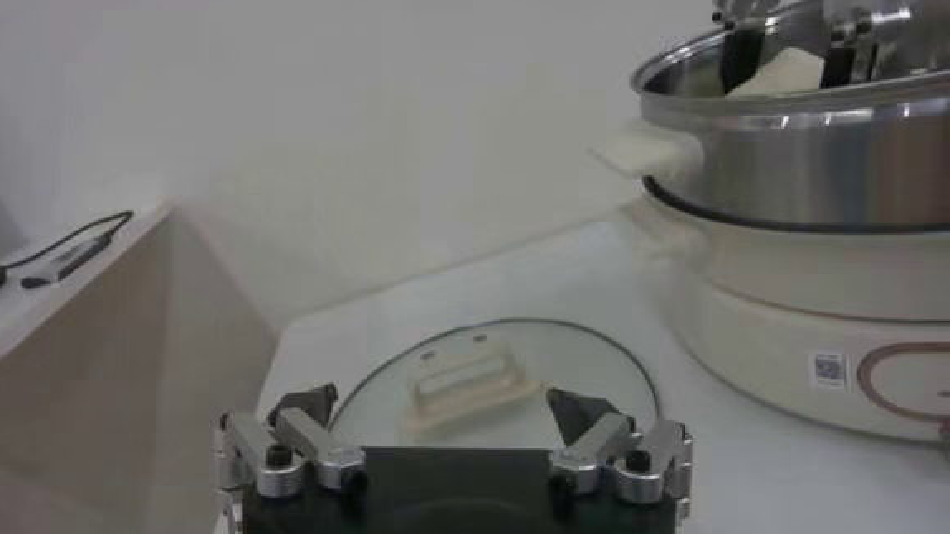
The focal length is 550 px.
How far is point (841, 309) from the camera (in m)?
0.295
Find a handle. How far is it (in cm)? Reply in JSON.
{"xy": [649, 149], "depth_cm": 33.2}
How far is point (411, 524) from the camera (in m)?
0.133
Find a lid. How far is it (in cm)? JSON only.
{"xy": [455, 395], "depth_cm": 42.9}
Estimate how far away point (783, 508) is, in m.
0.311
